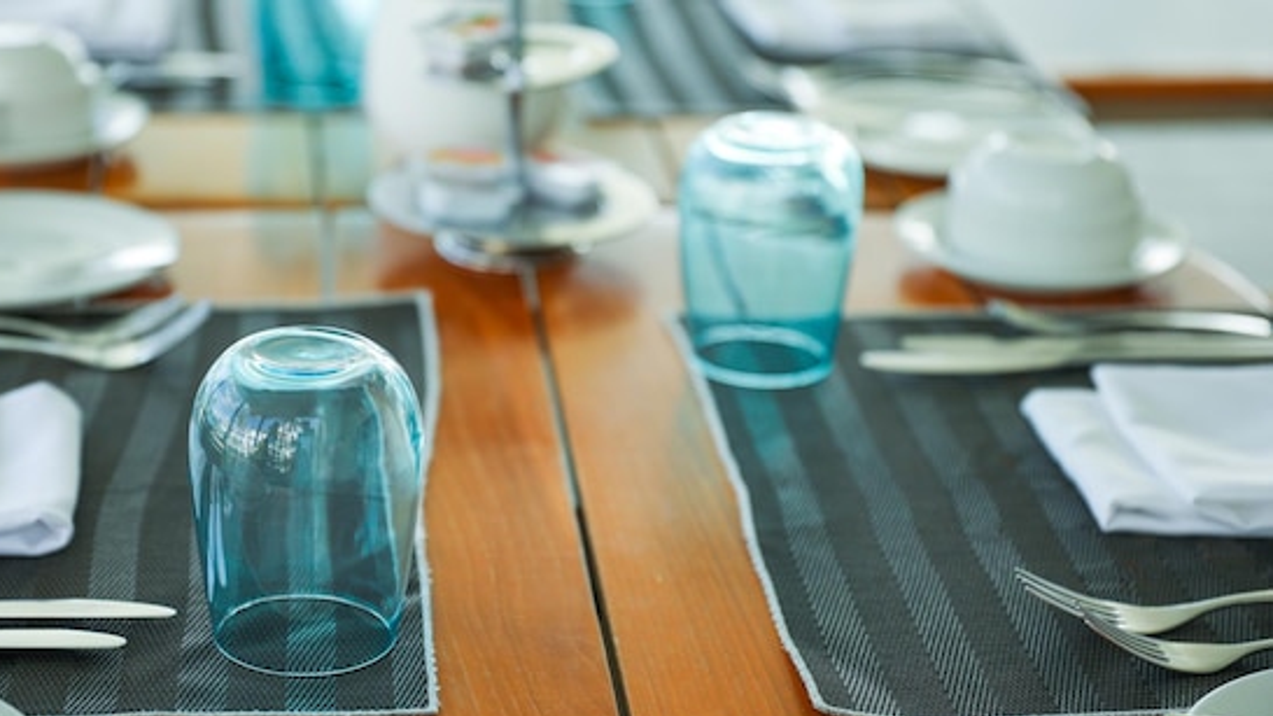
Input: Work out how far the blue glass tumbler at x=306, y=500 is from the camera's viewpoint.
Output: 113 centimeters
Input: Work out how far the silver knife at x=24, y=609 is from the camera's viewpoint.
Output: 114 centimeters
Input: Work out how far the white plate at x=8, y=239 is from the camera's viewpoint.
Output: 151 centimeters
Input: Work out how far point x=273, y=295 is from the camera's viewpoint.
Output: 147 centimeters
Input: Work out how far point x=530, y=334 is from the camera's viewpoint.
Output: 144 centimeters
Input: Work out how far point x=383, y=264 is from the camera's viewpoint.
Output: 153 centimeters
